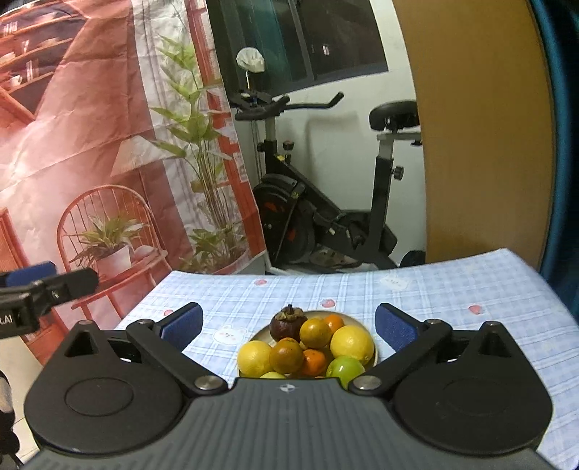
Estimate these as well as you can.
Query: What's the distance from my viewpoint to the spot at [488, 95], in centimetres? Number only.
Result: 35.7
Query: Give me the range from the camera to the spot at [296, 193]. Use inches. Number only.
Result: 47.9
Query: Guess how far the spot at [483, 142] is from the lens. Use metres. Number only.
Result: 0.412
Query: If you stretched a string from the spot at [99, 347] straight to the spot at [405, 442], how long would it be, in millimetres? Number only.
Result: 81
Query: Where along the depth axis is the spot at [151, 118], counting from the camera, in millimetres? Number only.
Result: 869
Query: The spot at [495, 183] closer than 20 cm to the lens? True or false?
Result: False
